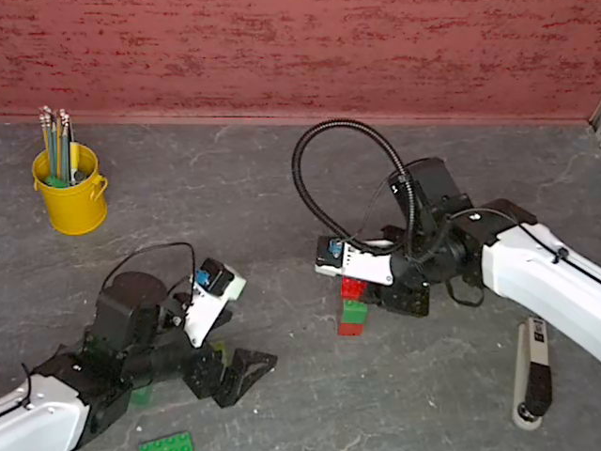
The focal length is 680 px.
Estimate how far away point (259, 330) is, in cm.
97.5
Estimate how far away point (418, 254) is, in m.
0.747
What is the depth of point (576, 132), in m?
1.228
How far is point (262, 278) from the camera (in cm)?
102.9
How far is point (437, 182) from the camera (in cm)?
72.2
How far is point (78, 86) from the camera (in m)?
1.208
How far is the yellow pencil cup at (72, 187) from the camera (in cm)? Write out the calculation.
Edge pixels: (54, 145), (91, 229)
Actual span ≈ 14.7 cm
Span in pixels = sqrt((91 - 54)^2 + (229 - 145)^2) = 92 px
Depth = focal length * actual span / span in pixels = 680 * 14.7 / 92 = 108.7 cm
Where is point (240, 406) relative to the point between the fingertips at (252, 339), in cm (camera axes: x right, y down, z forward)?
-1.5, 10.3, 6.3
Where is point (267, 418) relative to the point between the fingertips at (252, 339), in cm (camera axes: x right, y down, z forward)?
2.0, 11.6, 5.3
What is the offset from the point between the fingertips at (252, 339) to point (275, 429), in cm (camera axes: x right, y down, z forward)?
3.1, 12.7, 4.4
